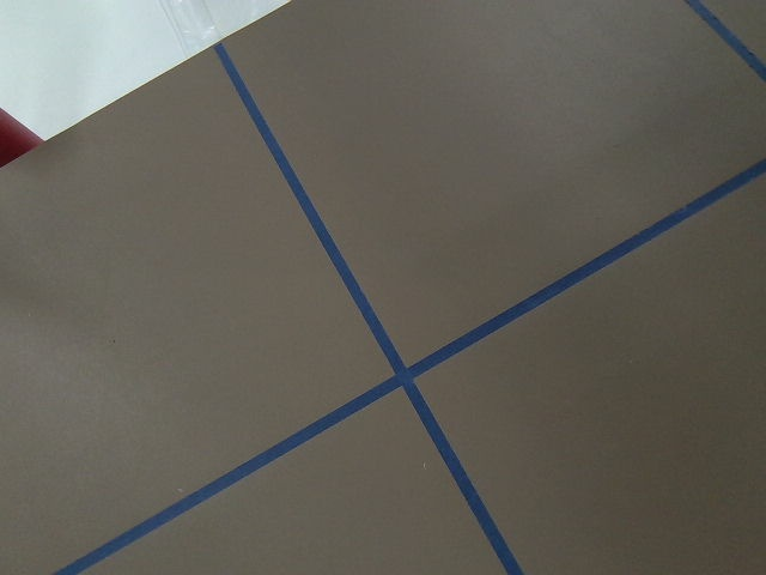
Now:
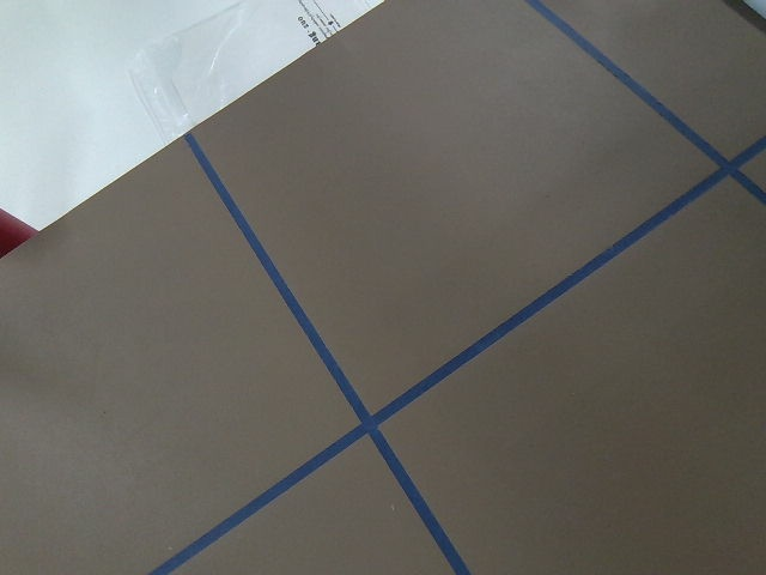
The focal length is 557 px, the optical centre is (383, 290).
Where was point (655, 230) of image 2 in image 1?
[734, 192]
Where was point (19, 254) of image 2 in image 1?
[24, 163]
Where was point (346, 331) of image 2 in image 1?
[384, 274]
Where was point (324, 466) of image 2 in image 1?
[353, 417]
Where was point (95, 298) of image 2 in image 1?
[107, 217]
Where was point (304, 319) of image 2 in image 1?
[338, 258]
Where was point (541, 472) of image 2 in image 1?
[589, 442]
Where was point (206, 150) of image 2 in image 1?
[238, 65]
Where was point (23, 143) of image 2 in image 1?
[31, 44]
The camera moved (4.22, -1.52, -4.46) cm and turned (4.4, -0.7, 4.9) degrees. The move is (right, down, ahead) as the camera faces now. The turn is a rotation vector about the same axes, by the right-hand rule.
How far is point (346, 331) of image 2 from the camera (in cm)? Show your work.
Same point in image 1: (384, 274)
Lens distortion: small
With the camera's turn undone = (384, 274) rotated by (-4.4, 0.7, -4.9) degrees = (391, 316)
Disparity in x = 391 - 346 = 45 px
Pixels from centre = 391 - 383 = 8 px
Depth = (focal length × move right - pixels from centre × move ahead) / disparity = (557 × 4.22 - 8 × (-4.46)) / 45 = (2350.54 - (-35.68)) / 45 = 2386.22 / 45 = 53.0 cm
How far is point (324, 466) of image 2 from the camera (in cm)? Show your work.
Same point in image 1: (353, 417)
Lens distortion: small
With the camera's turn undone = (353, 417) rotated by (-4.4, 0.7, -4.9) degrees = (372, 465)
Disparity in x = 372 - 324 = 48 px
Pixels from centre = 372 - 383 = -11 px
Depth = (focal length × move right - pixels from centre × move ahead) / disparity = (557 × 4.22 - (-11) × (-4.46)) / 48 = (2350.54 - 49.06) / 48 = 2301.48 / 48 = 47.9 cm
